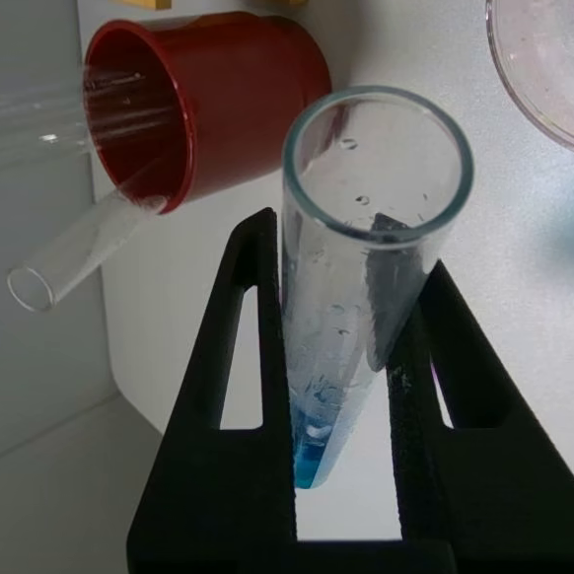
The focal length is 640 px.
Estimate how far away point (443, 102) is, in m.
0.260
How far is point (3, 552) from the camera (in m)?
0.632
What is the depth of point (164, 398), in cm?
55.5
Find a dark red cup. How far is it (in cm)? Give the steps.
Position in the image: (230, 69)
Edges: (202, 16), (214, 191)
Size in the image = sqrt((214 - 202)**2 + (191 - 16)**2) = 175 px
True size ~ 7.3 cm
Depth = focal length * true size / size in the image = 640 * 7.3 / 175 = 26.7 cm
